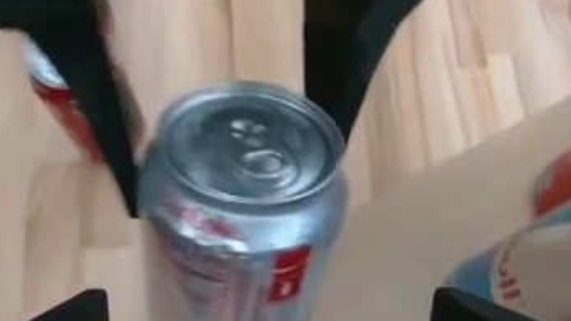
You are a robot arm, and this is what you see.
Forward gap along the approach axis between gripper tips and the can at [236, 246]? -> 3.2 centimeters.
